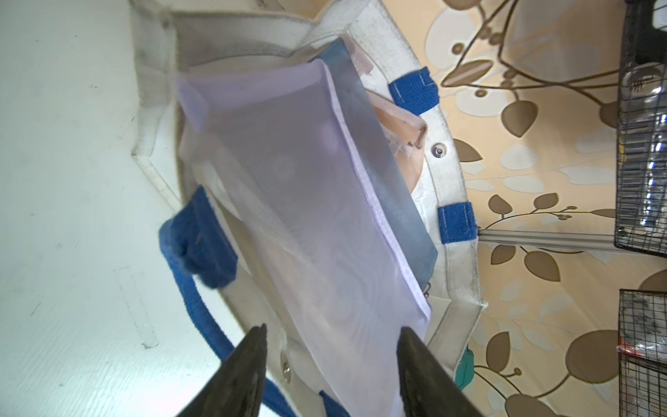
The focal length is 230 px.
[request] lateral delta fingertips to the canvas bag near (161, 29)
Use mm.
[reply] left 60
[request] Determine if the end effector, advanced 20 mm along its pointing direction, would still be short of the canvas bag near (161, 29). Answer yes or no.
[reply] Yes.
